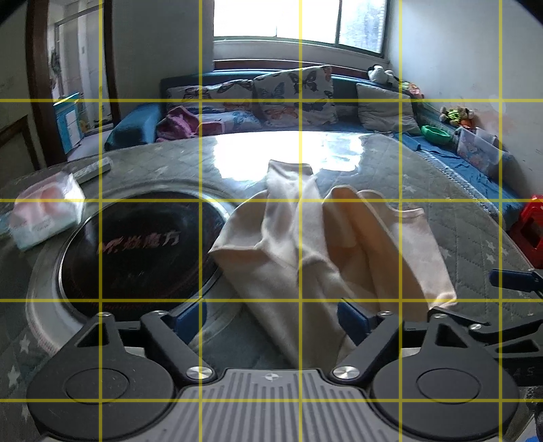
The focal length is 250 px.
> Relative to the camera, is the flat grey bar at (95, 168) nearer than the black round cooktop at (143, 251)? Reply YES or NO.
NO
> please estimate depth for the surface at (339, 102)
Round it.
180 centimeters
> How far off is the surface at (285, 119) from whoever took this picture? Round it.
164 centimeters
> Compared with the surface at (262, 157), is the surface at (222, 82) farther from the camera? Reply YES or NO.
YES
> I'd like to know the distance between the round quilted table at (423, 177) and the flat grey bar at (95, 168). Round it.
67 centimeters
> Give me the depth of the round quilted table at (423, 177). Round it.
45 centimeters
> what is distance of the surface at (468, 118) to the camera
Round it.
147 centimeters
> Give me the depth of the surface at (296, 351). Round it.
18 centimeters
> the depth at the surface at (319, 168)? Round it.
43 centimeters
